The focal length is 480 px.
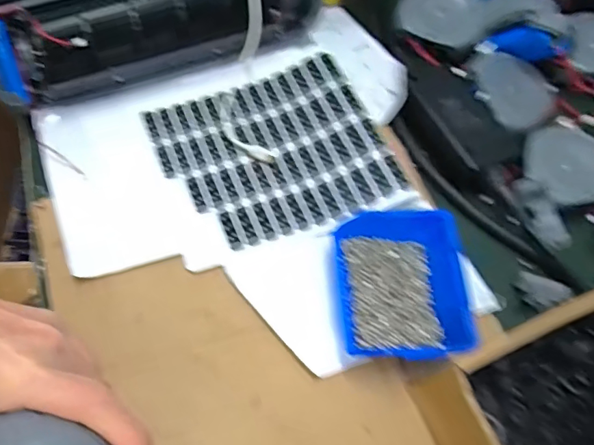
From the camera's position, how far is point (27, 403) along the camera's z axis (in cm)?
17.5

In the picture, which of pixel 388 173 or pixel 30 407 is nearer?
pixel 30 407

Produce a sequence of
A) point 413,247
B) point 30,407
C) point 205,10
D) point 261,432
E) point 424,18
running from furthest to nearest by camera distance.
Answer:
point 424,18 → point 205,10 → point 413,247 → point 261,432 → point 30,407

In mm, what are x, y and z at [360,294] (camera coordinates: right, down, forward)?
(45, 57, 382)

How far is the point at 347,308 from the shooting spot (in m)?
0.374

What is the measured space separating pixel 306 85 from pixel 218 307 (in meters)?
0.232

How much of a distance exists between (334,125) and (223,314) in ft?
0.656

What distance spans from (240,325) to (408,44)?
33.7 cm

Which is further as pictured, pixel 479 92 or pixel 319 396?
pixel 479 92

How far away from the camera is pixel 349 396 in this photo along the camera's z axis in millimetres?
343

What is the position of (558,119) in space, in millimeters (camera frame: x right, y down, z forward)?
(223, -86, 500)

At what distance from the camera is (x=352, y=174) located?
43.2 centimetres

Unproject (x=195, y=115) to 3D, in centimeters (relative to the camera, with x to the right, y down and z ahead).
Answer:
(-9.7, -9.8, 45.0)

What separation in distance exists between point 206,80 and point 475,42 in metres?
0.256

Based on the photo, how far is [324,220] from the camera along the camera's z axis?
0.413 meters

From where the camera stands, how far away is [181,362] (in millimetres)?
334

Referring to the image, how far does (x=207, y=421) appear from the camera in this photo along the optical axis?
1.039ft

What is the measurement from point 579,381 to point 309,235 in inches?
8.26

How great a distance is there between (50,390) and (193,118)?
319 mm

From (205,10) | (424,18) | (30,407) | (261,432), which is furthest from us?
(424,18)

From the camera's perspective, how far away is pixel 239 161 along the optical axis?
1.409ft

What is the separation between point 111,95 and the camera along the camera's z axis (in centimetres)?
44.6

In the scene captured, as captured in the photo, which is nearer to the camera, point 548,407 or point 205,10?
point 548,407
